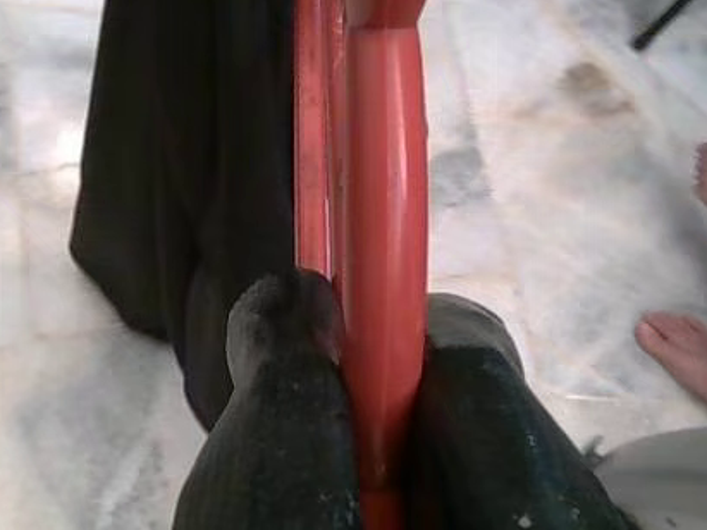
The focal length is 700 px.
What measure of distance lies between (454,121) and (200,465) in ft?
3.167

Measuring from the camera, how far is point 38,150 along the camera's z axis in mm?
809

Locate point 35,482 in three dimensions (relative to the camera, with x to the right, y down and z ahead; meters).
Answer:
(-0.333, 0.228, 0.700)

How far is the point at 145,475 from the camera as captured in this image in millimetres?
731

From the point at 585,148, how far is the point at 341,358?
104.4cm

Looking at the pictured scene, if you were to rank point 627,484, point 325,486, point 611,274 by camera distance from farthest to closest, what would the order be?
1. point 611,274
2. point 627,484
3. point 325,486

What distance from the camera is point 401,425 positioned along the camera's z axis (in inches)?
2.84

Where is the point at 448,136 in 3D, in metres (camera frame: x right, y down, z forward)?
(0.129, -0.177, 0.980)

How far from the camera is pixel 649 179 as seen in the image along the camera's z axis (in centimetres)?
106.2

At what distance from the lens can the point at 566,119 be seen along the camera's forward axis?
3.443 ft

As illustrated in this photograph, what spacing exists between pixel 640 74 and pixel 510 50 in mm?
224

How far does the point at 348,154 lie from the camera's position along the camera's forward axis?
7.2 centimetres

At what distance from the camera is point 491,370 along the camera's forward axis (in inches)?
2.78

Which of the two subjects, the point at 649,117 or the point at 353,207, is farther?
the point at 649,117

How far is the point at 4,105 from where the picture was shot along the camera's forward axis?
818 mm

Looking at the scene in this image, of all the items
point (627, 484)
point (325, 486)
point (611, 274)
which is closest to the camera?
point (325, 486)

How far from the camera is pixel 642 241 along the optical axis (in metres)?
1.022

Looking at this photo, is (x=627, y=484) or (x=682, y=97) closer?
(x=627, y=484)

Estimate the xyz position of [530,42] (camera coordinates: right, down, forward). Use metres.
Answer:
(0.264, -0.335, 1.072)

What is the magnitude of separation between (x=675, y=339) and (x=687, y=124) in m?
0.358

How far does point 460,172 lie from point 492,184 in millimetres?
51
